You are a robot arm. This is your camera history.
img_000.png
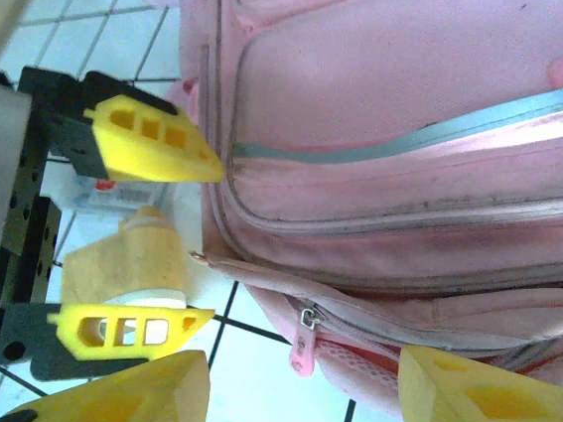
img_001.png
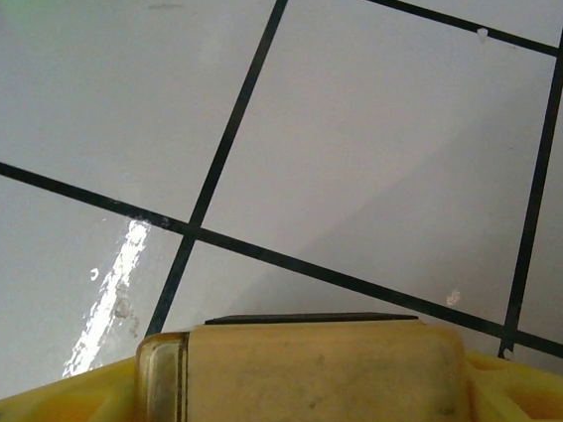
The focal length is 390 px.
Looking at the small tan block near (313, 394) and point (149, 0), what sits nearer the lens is the small tan block near (313, 394).
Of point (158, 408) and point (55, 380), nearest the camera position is point (158, 408).
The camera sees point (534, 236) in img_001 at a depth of 12.0 cm.
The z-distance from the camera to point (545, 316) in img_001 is 11.4 cm.
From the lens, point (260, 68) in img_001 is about 13.4 cm away.
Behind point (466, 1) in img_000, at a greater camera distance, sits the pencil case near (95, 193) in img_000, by 14.2 cm.
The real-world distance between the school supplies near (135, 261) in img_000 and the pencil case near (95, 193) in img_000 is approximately 12.6 cm.
